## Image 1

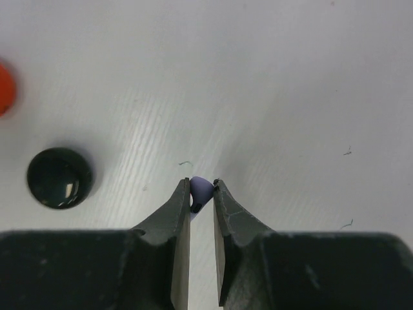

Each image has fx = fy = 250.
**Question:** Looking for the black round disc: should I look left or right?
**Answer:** left

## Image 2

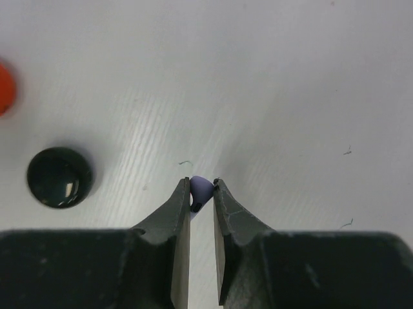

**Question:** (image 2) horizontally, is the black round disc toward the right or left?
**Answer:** left

